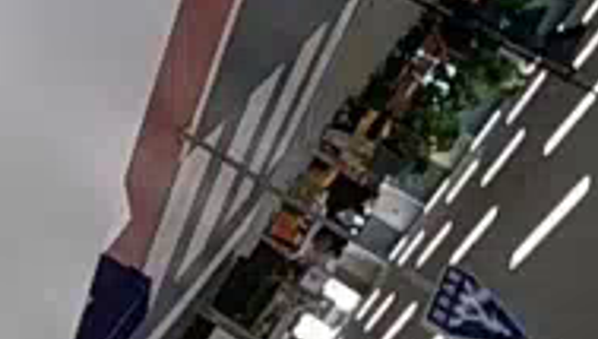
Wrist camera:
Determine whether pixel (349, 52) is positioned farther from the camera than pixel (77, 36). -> yes
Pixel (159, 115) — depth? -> about 3.42 m
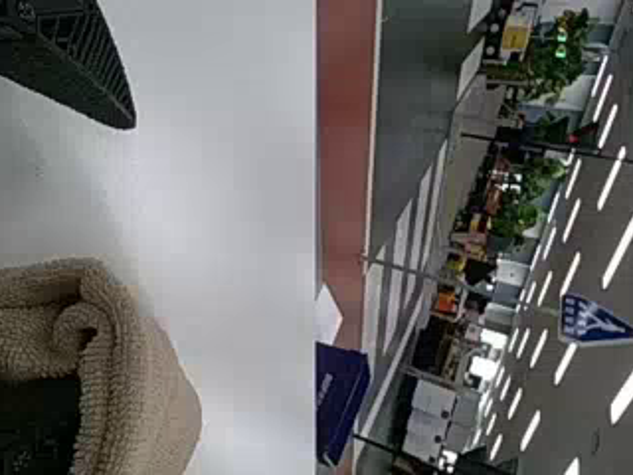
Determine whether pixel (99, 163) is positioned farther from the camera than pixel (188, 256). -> no
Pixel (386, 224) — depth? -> about 4.33 m
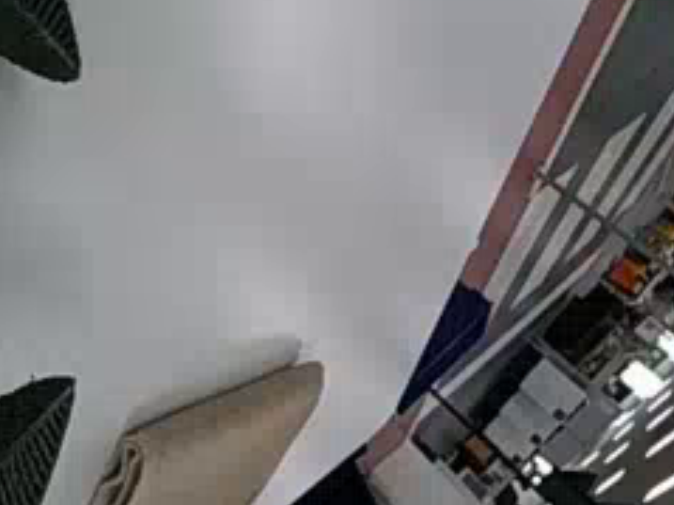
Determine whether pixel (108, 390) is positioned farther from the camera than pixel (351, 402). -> no
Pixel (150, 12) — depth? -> about 0.20 m
